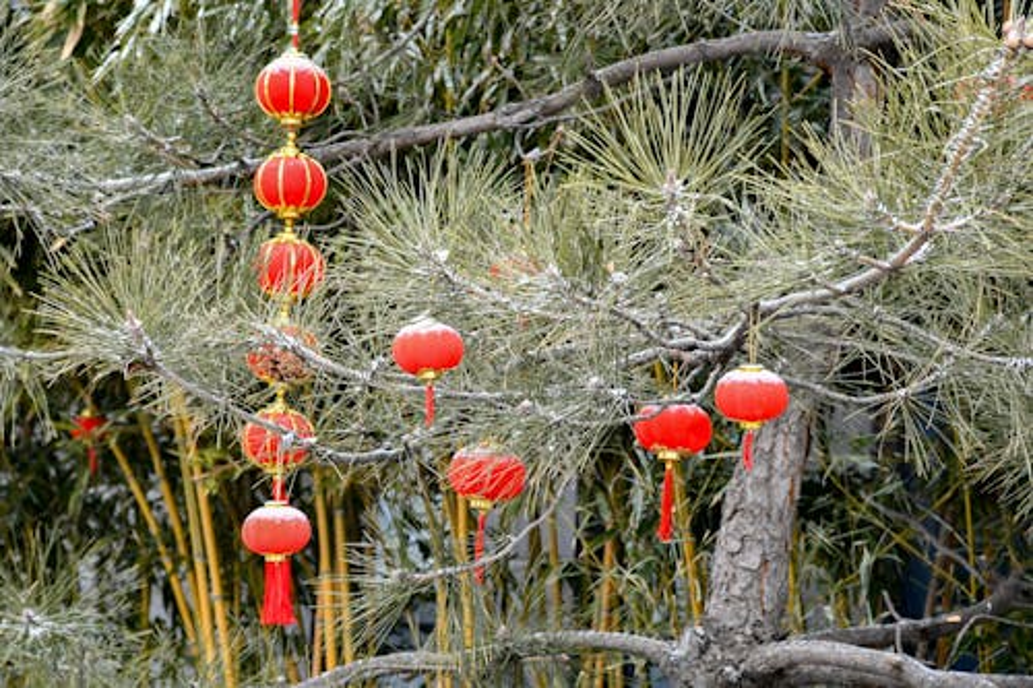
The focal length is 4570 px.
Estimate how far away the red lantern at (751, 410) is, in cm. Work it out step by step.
Edge pixels: (789, 386), (743, 464)
Physical size ≈ 9.9 cm
Size in pixels = √((789 - 743)² + (464 - 386)²) = 91 px
Depth = focal length · physical size / size in pixels = 4570 · 9.9 / 91 = 497.2 cm
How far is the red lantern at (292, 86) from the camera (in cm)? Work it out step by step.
Edge pixels: (265, 66), (324, 112)
Physical size ≈ 8.9 cm
Size in pixels = √((324 - 265)² + (112 - 66)²) = 75 px
Depth = focal length · physical size / size in pixels = 4570 · 8.9 / 75 = 542.3 cm
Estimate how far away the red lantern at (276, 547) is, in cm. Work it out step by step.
Edge pixels: (276, 501), (276, 625)
Physical size ≈ 14.7 cm
Size in pixels = 625 - 501 = 124 px
Depth = focal length · physical size / size in pixels = 4570 · 14.7 / 124 = 541.8 cm
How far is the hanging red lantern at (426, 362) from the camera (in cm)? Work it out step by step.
Edge pixels: (463, 339), (425, 422)
Physical size ≈ 10.1 cm
Size in pixels = √((463 - 425)² + (422 - 339)²) = 91 px
Depth = focal length · physical size / size in pixels = 4570 · 10.1 / 91 = 507.2 cm
